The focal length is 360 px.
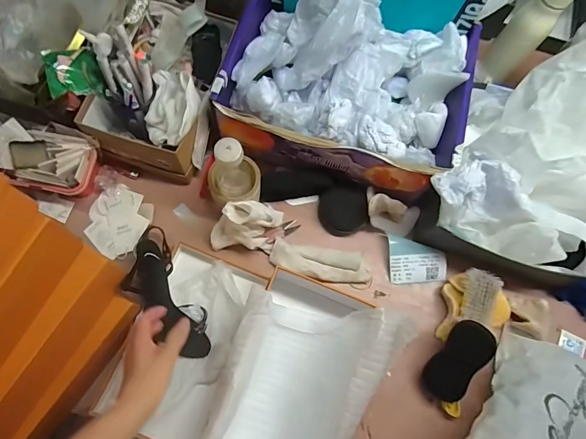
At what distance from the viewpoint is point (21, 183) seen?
0.60 meters

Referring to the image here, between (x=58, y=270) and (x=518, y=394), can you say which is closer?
(x=58, y=270)

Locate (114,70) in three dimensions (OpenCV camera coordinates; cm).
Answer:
(-29.7, -24.7, 59.2)

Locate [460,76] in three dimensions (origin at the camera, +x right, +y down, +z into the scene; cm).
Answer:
(27.3, -23.4, 62.0)

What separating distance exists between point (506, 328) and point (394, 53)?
1.637 ft

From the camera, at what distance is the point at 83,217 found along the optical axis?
0.65 m

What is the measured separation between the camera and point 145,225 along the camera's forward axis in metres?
0.64

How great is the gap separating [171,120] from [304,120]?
22.4cm

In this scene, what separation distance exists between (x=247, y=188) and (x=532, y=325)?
1.679 ft

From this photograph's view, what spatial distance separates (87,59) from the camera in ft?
1.97

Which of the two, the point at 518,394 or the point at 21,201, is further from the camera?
the point at 518,394

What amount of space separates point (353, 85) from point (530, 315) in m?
0.48

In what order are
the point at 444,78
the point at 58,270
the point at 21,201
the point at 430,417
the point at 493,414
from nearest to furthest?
the point at 21,201 < the point at 58,270 < the point at 493,414 < the point at 430,417 < the point at 444,78

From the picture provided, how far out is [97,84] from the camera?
616 millimetres

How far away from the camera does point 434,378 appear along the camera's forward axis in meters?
0.59

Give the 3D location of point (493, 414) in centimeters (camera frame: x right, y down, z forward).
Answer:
(26.7, 26.1, 49.0)

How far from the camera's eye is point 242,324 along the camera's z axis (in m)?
0.52

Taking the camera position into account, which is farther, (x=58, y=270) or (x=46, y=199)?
(x=46, y=199)

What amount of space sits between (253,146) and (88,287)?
1.148 feet

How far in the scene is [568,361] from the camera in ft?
1.83

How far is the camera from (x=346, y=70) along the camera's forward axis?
1.984 ft

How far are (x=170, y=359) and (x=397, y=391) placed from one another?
1.234 feet

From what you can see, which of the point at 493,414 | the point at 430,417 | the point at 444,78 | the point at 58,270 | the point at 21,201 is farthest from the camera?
the point at 444,78
